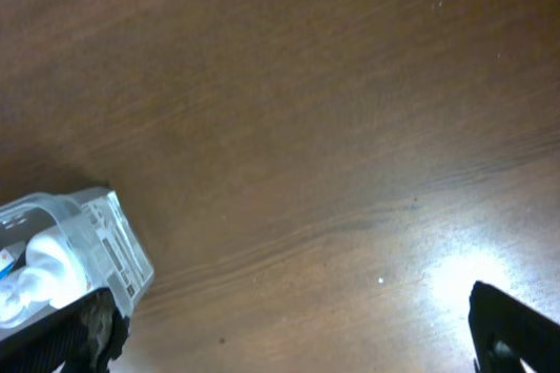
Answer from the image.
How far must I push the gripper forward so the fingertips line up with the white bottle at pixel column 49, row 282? 118mm.
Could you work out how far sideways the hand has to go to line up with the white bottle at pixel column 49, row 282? 166mm to the left.
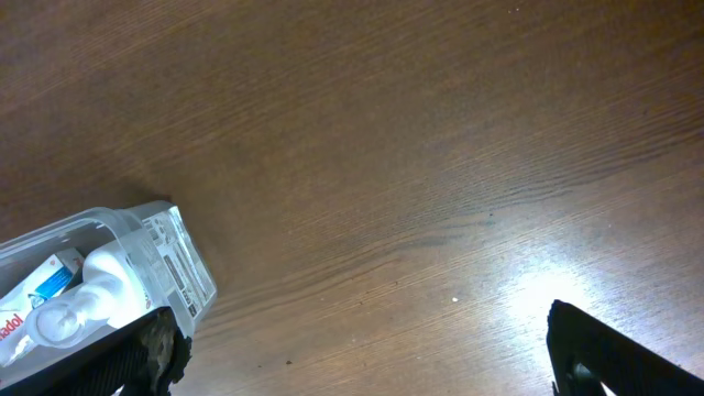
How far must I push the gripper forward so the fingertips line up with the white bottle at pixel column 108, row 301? 119mm.
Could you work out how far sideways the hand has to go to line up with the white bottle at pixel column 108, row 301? 167mm to the left.
